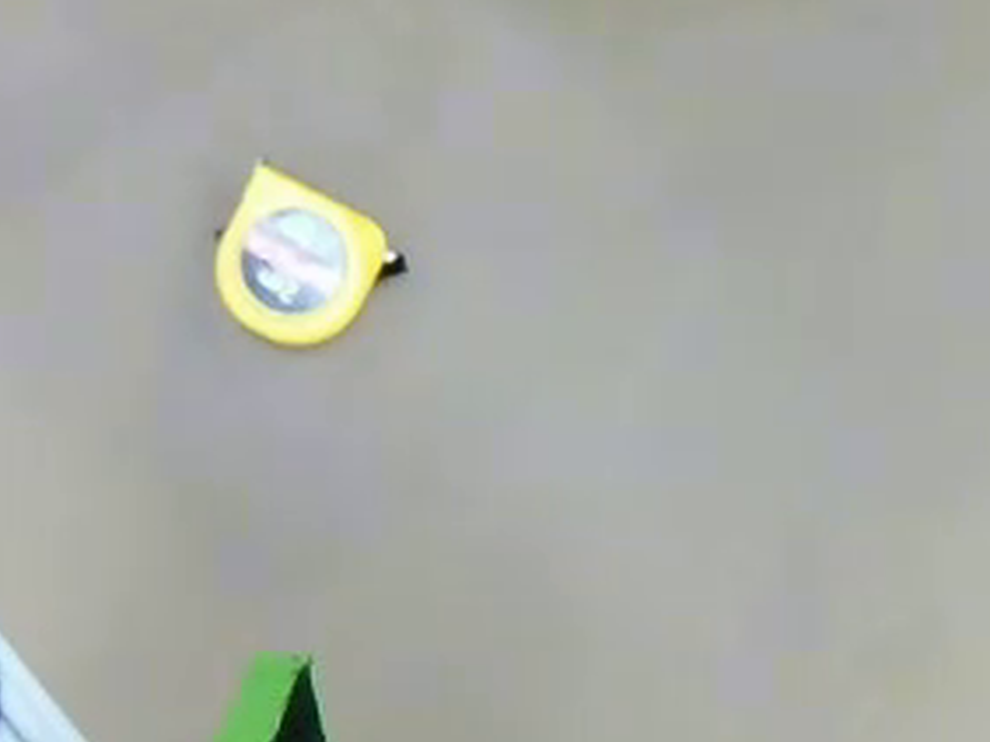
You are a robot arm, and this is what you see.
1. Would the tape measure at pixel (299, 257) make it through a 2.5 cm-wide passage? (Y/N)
N
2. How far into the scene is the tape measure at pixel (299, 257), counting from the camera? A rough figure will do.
46 cm
